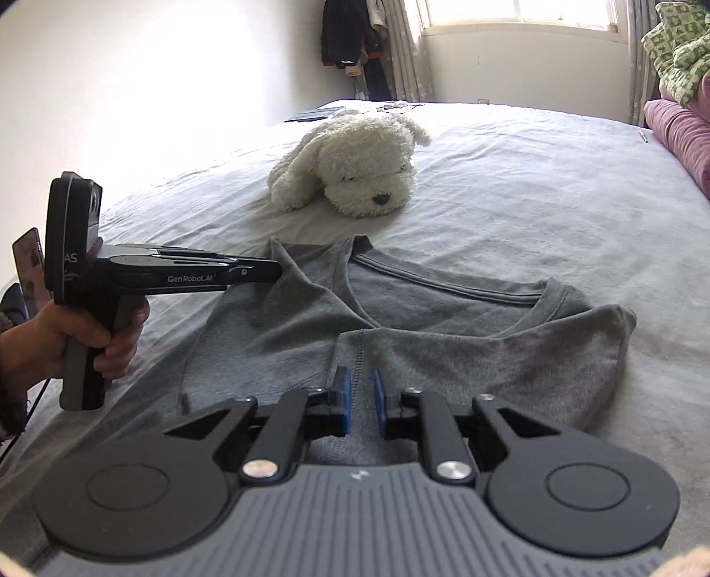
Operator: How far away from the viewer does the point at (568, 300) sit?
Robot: 208mm
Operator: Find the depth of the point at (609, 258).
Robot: 249mm
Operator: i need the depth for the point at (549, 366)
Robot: 166mm
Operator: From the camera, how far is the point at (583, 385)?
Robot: 143mm
